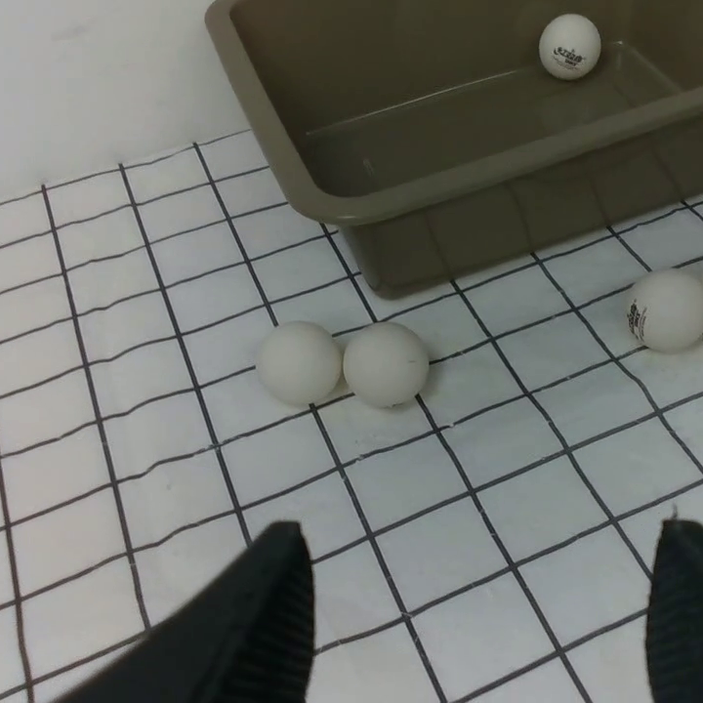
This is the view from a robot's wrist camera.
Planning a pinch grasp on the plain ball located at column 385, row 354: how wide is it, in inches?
1.6 in
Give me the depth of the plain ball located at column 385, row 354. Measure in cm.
40.6 cm
